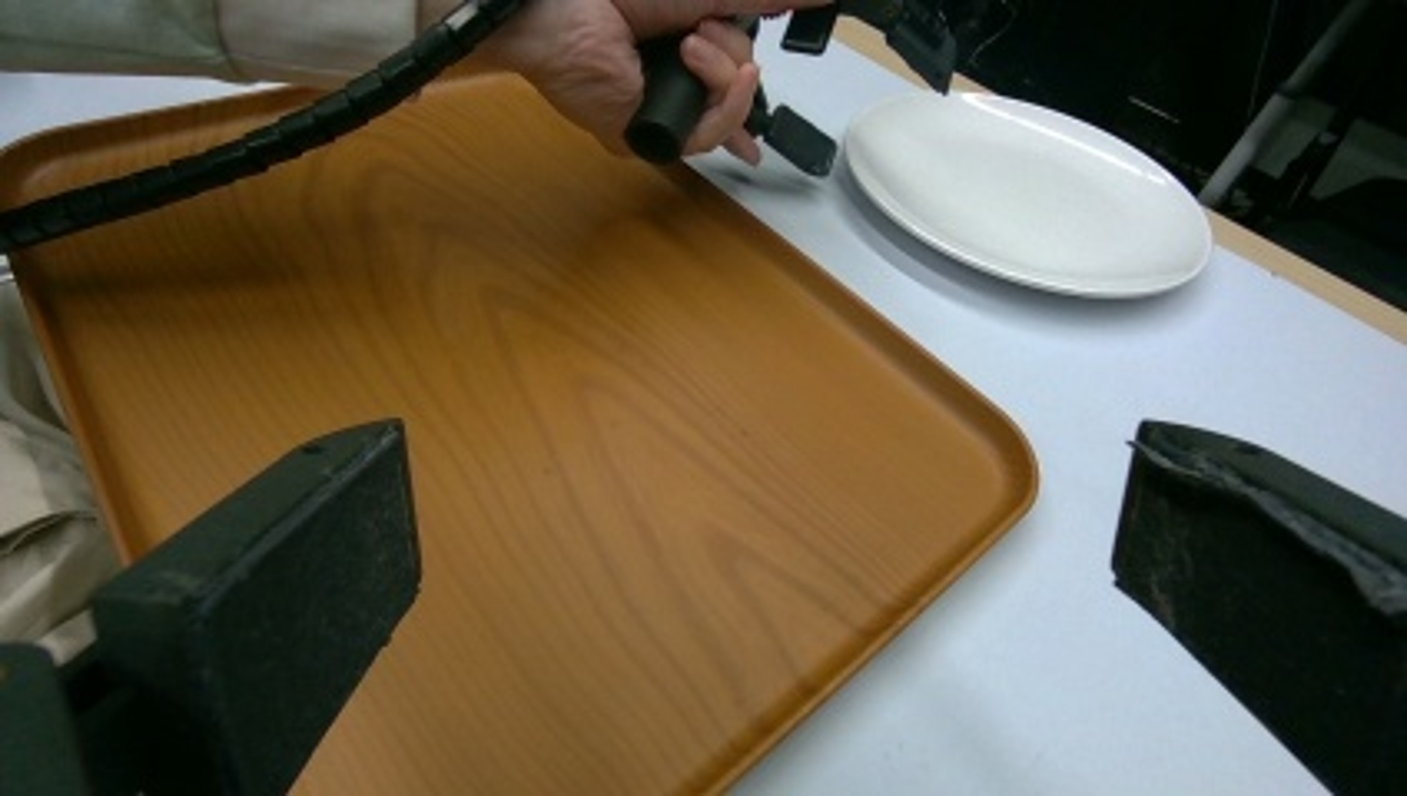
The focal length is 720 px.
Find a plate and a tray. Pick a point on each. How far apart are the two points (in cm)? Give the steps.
Plate: at (1017, 190), depth ≈ 41.1 cm
Tray: at (721, 479), depth ≈ 24.9 cm
Difference across the image ≈ 22.7 cm
Depth difference = 41.1 - 24.9 = 16.2 cm
Distance = sqrt(difference across the image^2 + depth difference^2) = sqrt(22.7^2 + 16.2^2) = 27.9 cm
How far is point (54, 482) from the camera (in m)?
0.22
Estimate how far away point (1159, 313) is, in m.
0.36
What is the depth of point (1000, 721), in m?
0.21
